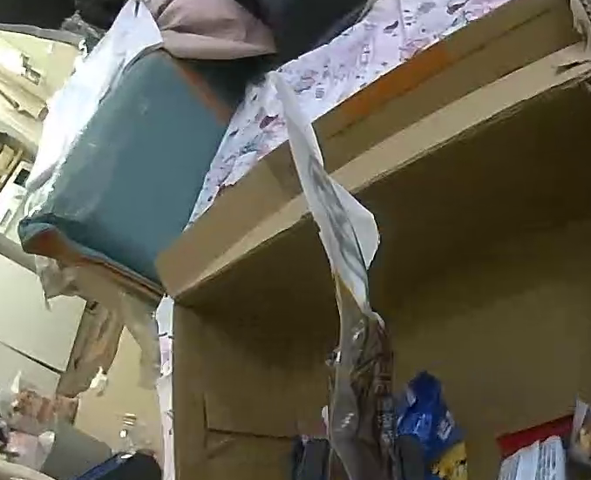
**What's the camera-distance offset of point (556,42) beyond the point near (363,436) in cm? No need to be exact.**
22 cm

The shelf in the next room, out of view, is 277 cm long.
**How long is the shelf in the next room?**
277 cm

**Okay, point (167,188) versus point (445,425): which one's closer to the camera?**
point (445,425)

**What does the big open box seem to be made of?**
Brown cardboard

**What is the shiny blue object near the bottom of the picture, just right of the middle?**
It looks like a crumpled blue plastic packet.

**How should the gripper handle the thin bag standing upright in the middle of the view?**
Hold it firmly but gently and lift it straight up so it clears the side of the box without tearing.

